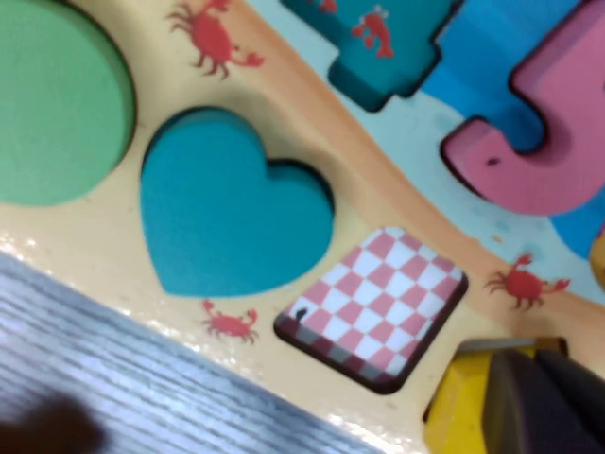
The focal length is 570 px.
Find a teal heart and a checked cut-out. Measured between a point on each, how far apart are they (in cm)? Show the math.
Teal heart: at (222, 222), depth ≈ 9.5 cm
Checked cut-out: at (378, 306), depth ≈ 11.6 cm
Gap across the image ≈ 3.3 cm
Depth gap = 11.6 - 9.5 = 2.1 cm
Distance = √(gap across the image² + depth gap²) = √(3.3² + 2.1²) = 3.9 cm
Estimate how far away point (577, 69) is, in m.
0.090
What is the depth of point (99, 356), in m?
0.117
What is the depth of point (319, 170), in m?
0.099
